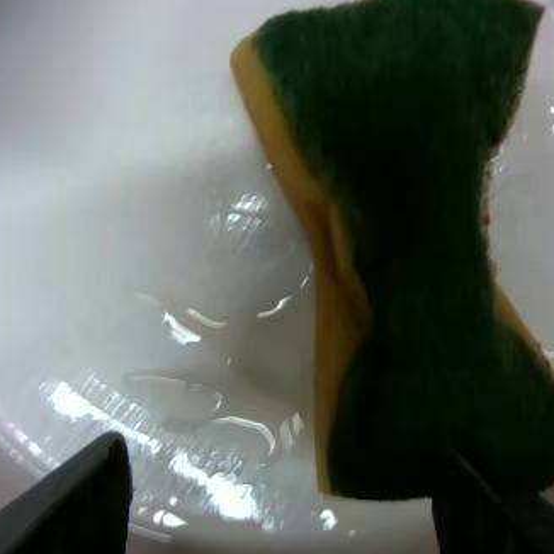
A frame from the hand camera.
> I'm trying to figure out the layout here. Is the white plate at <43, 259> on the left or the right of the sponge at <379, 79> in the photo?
left
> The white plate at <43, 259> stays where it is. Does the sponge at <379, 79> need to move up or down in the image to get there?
down
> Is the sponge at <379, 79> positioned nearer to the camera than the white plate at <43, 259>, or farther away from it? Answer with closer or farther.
closer
